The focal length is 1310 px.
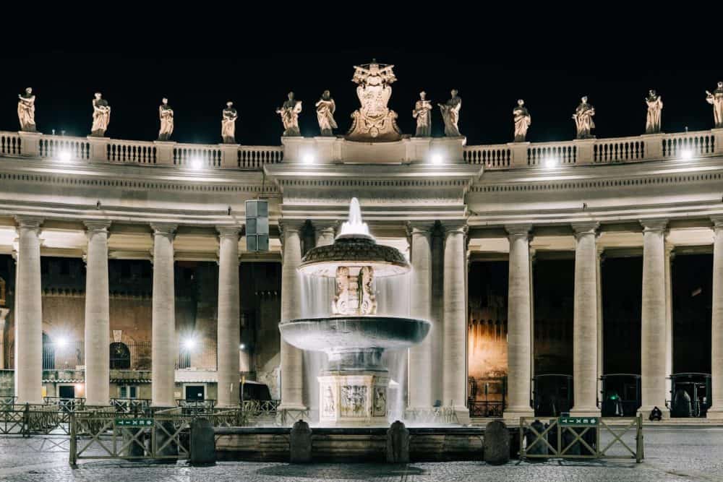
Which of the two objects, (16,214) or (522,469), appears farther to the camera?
(16,214)

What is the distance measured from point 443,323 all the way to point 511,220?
6471 millimetres

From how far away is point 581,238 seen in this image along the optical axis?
2632 inches

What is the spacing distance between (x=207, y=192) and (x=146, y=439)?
99.2 ft

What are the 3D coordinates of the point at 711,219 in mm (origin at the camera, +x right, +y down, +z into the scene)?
(17282, -1070, 64400)

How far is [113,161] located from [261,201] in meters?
28.0

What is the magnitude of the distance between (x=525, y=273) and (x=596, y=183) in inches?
232

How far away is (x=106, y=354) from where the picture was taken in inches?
2587

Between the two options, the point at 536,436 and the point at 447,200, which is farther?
the point at 447,200

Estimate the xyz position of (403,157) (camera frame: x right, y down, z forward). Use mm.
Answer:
(2174, -4387, 68310)

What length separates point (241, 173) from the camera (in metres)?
67.3

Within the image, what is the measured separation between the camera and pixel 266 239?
39131 mm

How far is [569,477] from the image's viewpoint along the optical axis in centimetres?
3324

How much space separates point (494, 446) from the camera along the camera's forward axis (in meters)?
37.4

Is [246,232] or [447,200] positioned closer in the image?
[246,232]

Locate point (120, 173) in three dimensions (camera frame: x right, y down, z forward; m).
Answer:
(-12.18, -3.43, 66.03)

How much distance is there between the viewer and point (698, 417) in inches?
2764

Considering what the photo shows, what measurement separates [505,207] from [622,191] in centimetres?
605

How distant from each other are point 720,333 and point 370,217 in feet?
59.9

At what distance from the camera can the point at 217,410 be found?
60.9m

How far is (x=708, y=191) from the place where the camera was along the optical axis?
64401 mm
